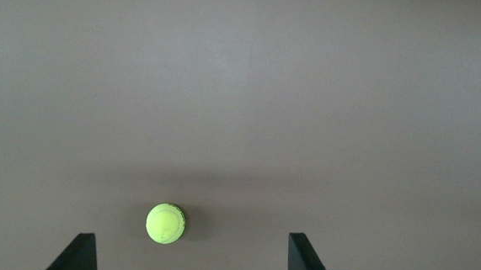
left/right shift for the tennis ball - 6.9 cm to the left
